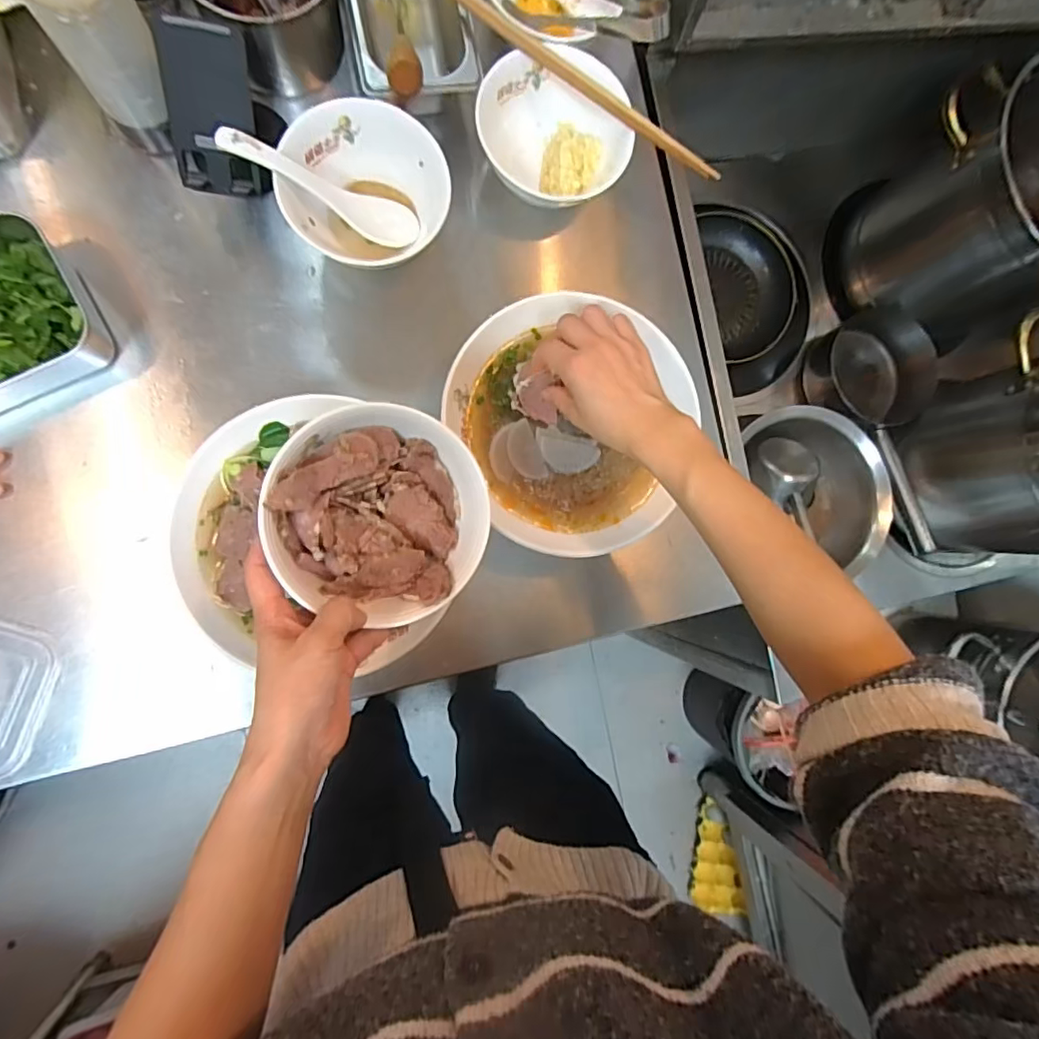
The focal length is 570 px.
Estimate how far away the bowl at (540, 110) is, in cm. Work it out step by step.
Endpoints: (562, 45), (561, 208)
True size ≈ 15.6 cm
Size in pixels = √((562 - 561)² + (208 - 45)²) = 163 px
Depth = focal length · true size / size in pixels = 570 · 15.6 / 163 = 54.6 cm
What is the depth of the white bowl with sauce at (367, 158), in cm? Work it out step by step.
Endpoints: (272, 182), (451, 182)
True size ≈ 16.2 cm
Size in pixels = 451 - 272 = 179 px
Depth = focal length · true size / size in pixels = 570 · 16.2 / 179 = 51.6 cm
